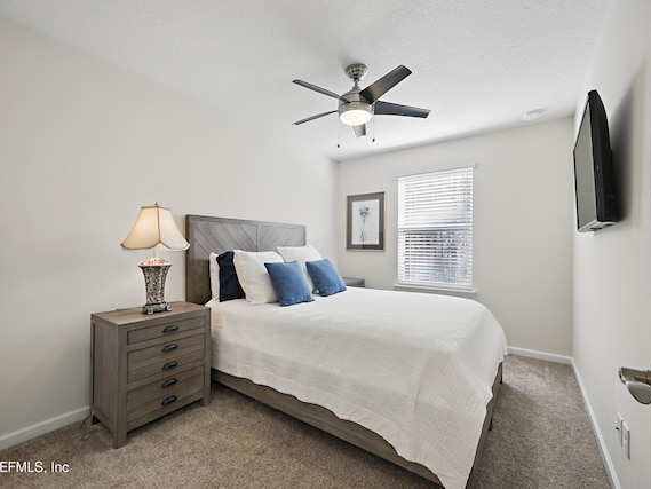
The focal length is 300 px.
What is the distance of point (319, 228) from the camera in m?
4.60

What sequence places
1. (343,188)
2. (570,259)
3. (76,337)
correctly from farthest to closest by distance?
(343,188), (570,259), (76,337)

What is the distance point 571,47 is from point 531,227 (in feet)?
6.13

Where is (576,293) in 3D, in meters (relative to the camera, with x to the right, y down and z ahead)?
(2.46, 0.49, 3.11)

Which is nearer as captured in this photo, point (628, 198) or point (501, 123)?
point (628, 198)

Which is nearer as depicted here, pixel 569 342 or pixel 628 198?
pixel 628 198

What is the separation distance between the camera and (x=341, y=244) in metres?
4.96

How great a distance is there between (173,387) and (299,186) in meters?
2.90

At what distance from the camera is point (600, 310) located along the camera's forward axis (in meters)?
2.03

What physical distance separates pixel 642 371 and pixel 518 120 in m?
3.56

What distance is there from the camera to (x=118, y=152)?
2274 millimetres

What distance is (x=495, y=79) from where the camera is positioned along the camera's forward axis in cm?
258

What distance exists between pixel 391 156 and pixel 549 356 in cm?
309

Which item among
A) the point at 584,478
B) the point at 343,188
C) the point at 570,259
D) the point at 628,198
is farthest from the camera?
the point at 343,188

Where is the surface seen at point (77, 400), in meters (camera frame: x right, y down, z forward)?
(-1.76, 1.10, 2.04)

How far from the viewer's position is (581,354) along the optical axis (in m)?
2.69

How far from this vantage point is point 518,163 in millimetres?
3573

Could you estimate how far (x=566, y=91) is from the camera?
9.13 ft

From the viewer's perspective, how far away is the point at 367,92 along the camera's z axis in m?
2.14

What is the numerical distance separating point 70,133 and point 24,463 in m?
2.06

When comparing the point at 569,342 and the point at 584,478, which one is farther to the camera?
the point at 569,342

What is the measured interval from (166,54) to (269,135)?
1.62 metres

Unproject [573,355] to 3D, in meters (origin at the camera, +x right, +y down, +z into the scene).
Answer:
(2.49, 1.12, 3.18)
